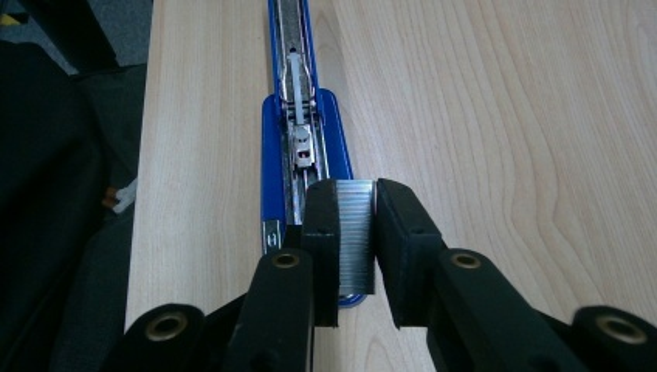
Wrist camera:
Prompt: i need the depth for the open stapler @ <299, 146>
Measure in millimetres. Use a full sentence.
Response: From the lens, the open stapler @ <299, 146> is about 181 millimetres away.

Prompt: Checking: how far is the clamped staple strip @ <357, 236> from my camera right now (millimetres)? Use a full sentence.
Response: The clamped staple strip @ <357, 236> has a depth from the camera of 99 millimetres.

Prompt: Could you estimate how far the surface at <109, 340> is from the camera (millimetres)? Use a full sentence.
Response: In this image, the depth of the surface at <109, 340> is roughly 227 millimetres.

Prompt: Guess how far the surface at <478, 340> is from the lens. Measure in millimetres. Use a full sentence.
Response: The surface at <478, 340> appears at a camera distance of 53 millimetres.

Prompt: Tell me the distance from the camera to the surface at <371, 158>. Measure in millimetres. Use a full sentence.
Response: The distance between the lens and the surface at <371, 158> is 212 millimetres.

